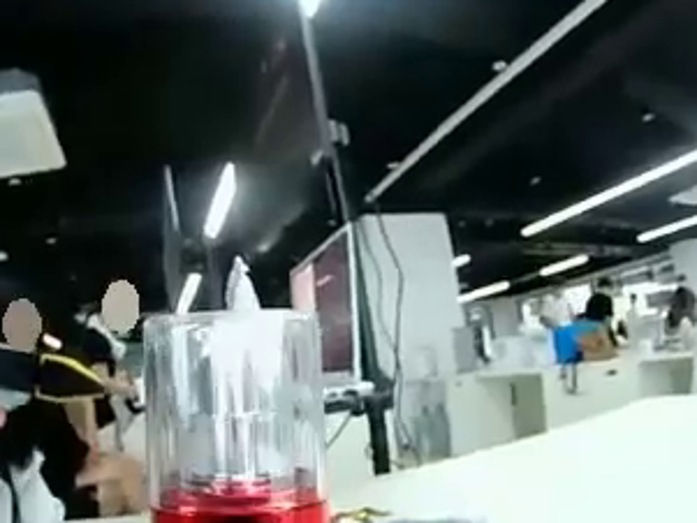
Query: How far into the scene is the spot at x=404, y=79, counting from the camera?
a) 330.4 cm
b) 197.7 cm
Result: a
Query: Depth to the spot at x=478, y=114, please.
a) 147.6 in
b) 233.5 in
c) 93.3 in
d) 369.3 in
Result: a
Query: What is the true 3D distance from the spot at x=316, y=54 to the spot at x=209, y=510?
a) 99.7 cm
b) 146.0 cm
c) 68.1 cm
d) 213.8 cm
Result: c
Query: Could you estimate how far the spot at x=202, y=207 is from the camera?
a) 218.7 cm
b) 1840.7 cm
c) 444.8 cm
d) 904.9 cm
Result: c
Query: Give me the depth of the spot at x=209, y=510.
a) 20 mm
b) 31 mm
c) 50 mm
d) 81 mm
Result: d
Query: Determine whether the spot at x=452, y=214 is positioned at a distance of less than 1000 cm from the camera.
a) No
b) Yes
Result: b
